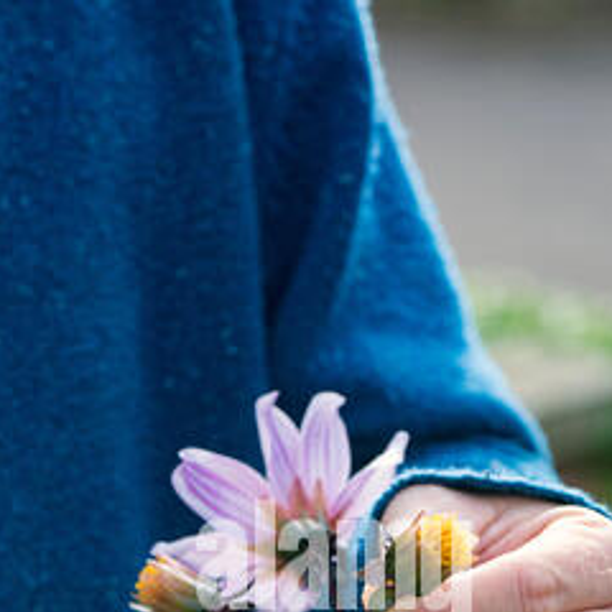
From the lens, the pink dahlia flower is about 27.1 inches away.
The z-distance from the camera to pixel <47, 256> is 33.1 inches.
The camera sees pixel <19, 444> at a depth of 33.1 inches.
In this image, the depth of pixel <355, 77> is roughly 34.4 inches.
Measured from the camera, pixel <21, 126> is 32.9 inches away.
